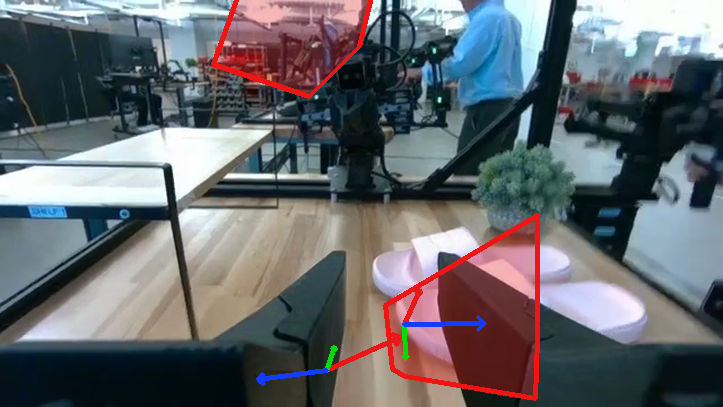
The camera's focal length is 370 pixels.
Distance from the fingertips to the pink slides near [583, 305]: 0.355 meters.
